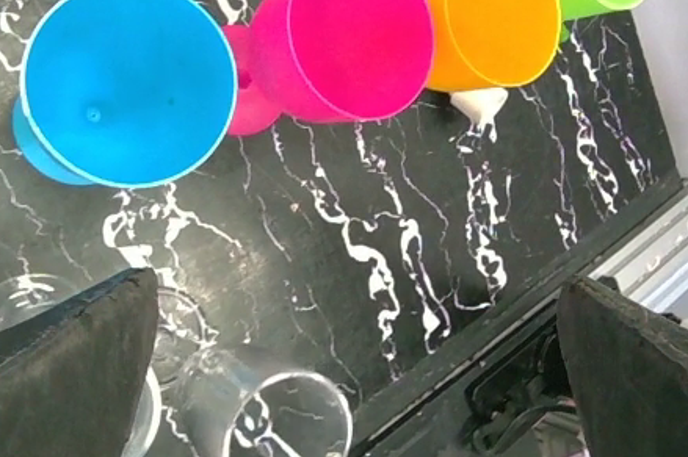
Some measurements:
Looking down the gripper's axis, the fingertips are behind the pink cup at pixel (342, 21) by 9.3 inches.
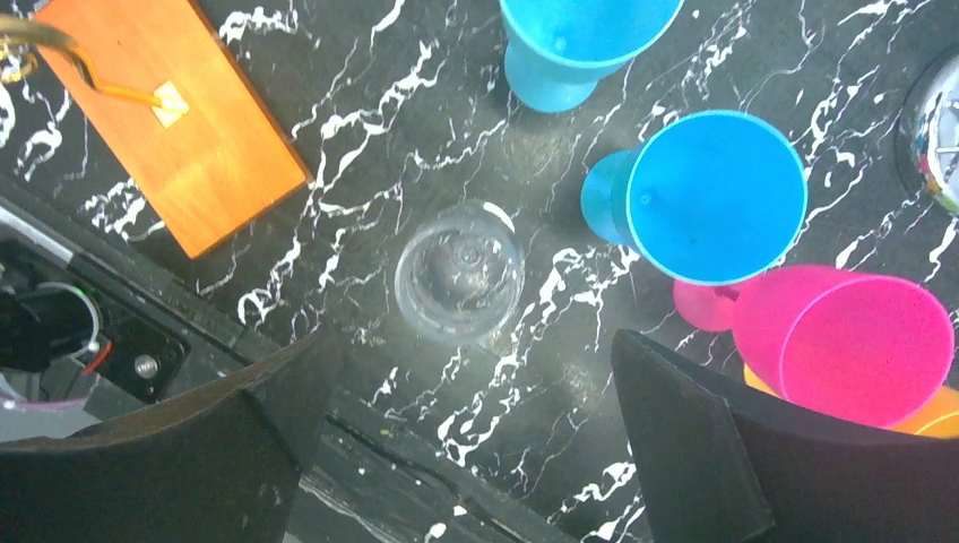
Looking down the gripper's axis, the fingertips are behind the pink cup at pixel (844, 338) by 2.7 inches.
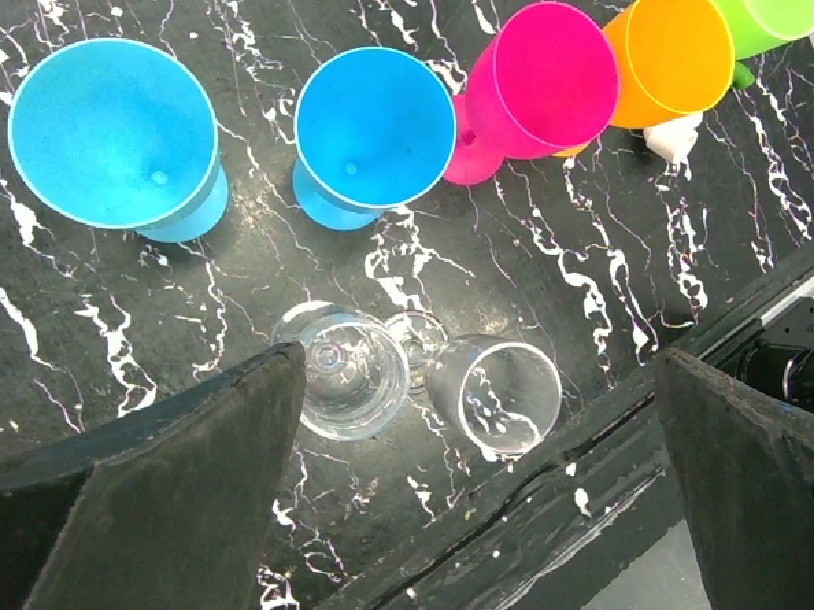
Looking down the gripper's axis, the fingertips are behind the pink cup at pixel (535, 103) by 11.0 inches.
